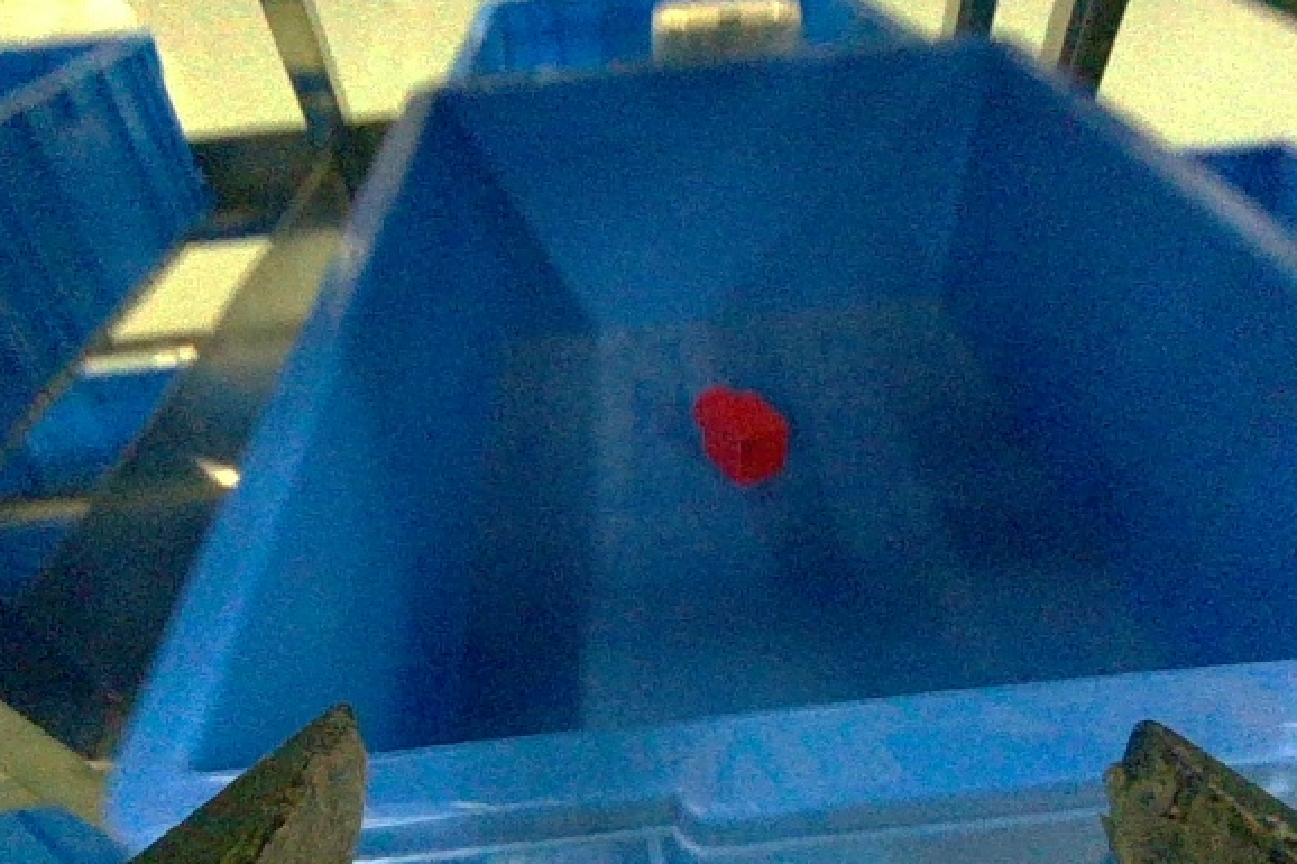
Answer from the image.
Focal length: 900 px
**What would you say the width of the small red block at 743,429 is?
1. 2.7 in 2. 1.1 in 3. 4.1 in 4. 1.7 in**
4.

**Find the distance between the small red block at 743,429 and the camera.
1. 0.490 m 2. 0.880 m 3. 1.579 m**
1.

